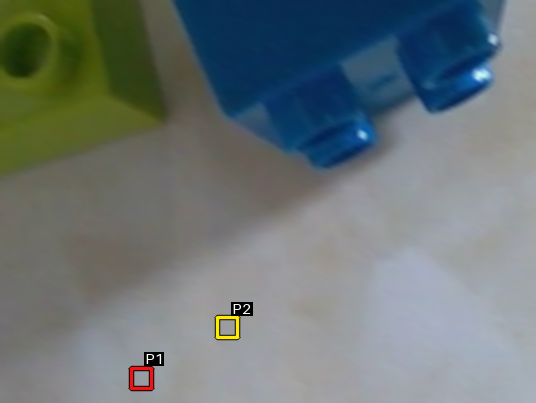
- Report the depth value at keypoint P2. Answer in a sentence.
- It's roughly 106 mm from the lens.
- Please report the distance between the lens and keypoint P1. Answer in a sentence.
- Keypoint P1 sits about 108 mm away.
